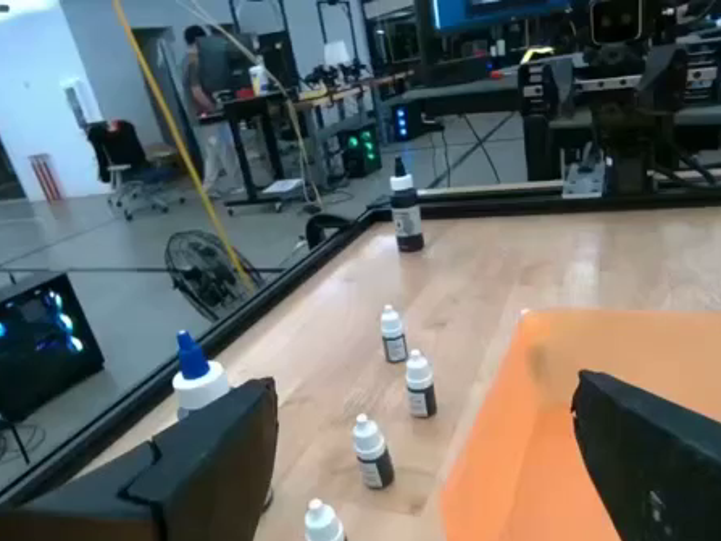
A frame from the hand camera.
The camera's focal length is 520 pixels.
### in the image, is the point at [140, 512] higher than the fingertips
No.

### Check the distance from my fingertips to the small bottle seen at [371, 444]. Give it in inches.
7.9 in.

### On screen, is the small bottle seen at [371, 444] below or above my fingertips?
Below.

